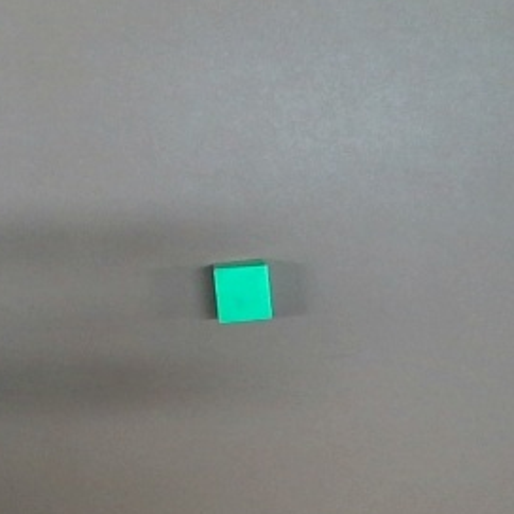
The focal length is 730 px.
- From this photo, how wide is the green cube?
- Around 36 mm across.
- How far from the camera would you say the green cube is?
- Approximately 476 mm.
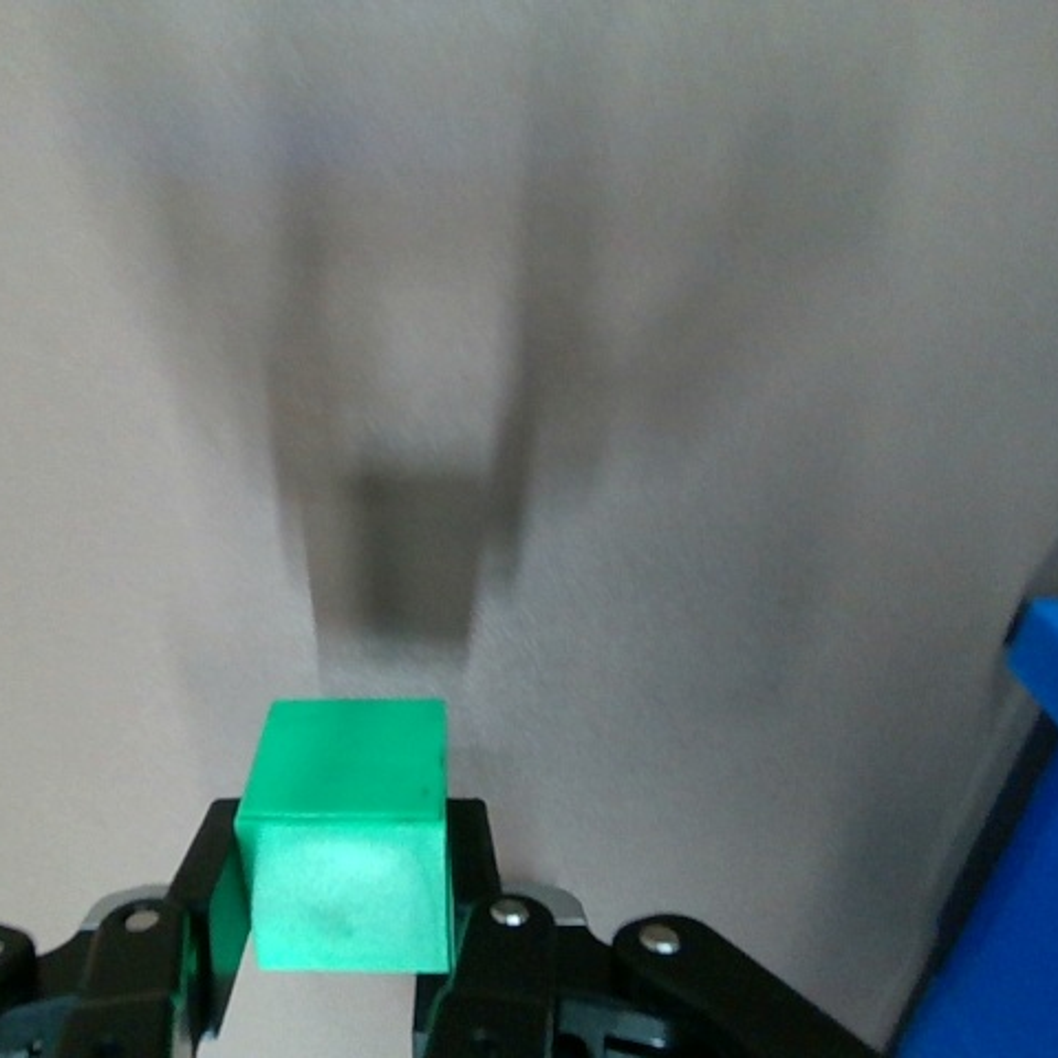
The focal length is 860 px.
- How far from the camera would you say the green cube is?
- Approximately 142 mm.
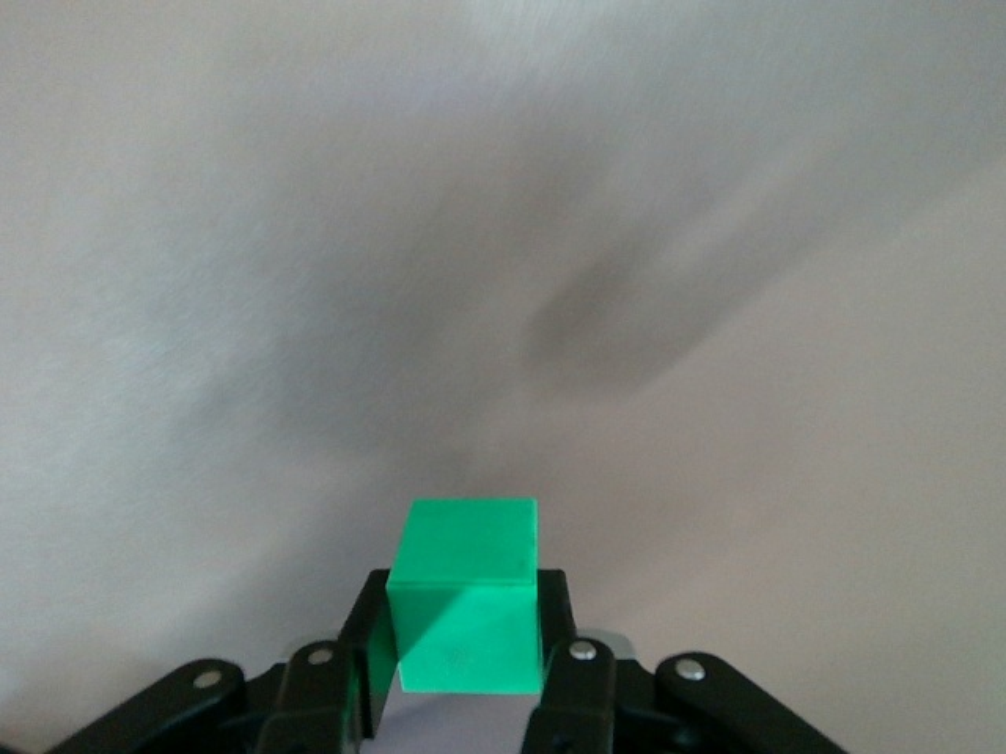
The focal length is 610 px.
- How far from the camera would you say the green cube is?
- Approximately 142 mm.
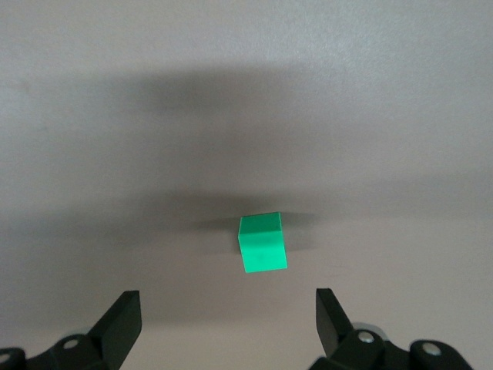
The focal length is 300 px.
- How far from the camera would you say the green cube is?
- Approximately 239 mm.
